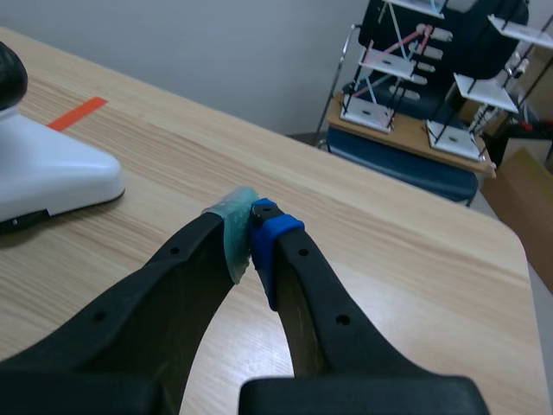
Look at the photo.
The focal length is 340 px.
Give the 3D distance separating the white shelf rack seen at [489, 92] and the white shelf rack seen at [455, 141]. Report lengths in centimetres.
15.0
